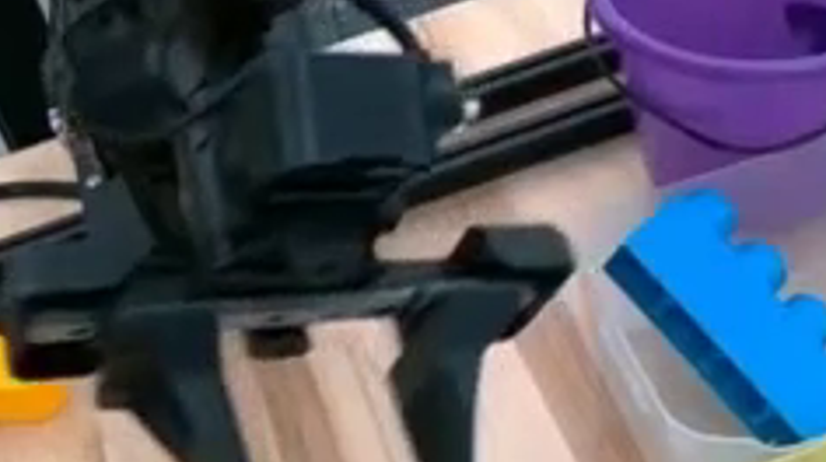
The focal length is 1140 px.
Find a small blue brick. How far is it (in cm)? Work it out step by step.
Location: (750, 337)
Opposite edges: (698, 374), (781, 298)
Apparent span = √((781 - 698)² + (374 - 298)²) = 113 px
Real span ≈ 5.0 cm
Depth = focal length · real span / apparent span = 1140 · 5.0 / 113 = 50.4 cm
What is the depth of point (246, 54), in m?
0.35
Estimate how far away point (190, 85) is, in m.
0.35
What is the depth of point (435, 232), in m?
0.66
